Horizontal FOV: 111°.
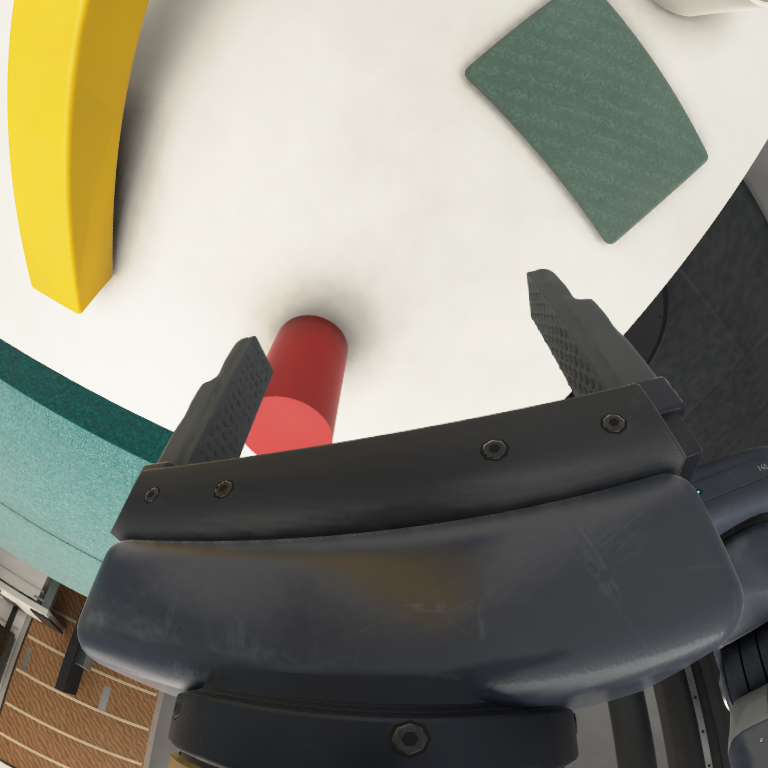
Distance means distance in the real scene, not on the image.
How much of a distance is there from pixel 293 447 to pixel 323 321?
4.03 inches

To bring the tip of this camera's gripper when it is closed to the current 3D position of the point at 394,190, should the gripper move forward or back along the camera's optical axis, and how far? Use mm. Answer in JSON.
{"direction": "forward", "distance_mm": 85}

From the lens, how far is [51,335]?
1.009 feet

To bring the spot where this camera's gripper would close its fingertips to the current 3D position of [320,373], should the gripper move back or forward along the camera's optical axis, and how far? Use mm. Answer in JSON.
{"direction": "forward", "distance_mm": 94}

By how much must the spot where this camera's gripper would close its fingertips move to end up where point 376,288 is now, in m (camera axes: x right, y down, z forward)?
(-0.008, -0.046, 0.129)

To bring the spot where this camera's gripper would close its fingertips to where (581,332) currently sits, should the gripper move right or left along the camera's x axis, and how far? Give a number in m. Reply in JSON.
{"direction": "right", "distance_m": 0.052}

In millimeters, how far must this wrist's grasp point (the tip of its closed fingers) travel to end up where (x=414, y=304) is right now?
142

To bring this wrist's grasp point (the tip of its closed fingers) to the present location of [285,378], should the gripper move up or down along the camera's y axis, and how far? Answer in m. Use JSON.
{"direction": "down", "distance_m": 0.021}

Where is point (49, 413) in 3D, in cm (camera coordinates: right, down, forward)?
(-67.8, 6.0, 60.0)

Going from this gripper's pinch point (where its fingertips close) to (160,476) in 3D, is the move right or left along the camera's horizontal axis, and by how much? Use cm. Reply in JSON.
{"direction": "left", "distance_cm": 5.3}

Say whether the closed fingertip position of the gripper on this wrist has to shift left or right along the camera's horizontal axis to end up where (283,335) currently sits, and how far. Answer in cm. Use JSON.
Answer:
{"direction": "left", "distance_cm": 7.5}

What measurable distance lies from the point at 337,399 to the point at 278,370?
0.144 ft

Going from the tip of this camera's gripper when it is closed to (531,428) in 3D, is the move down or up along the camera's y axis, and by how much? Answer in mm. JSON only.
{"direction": "down", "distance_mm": 31}

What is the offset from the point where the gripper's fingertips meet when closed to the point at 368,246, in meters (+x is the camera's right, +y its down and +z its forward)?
(-0.013, -0.072, 0.110)

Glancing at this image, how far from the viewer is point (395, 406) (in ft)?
1.149

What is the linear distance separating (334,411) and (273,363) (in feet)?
0.165

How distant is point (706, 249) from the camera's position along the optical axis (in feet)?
3.109

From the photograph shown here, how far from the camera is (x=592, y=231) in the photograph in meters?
0.247

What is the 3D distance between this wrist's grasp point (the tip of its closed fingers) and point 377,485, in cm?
10.1

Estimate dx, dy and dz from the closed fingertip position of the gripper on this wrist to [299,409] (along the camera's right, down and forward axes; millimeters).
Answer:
(-51, 38, 69)
